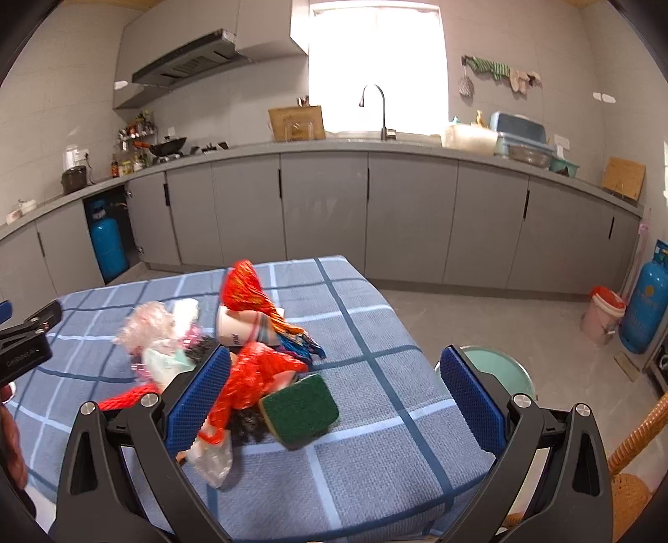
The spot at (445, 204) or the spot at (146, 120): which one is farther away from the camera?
spot at (146, 120)

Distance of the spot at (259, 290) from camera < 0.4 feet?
no

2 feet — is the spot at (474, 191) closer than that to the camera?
no

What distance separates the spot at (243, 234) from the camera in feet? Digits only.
4.5

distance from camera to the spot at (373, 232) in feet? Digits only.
4.1

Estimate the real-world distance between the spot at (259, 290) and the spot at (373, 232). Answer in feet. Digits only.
3.3

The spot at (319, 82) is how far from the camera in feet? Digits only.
4.5

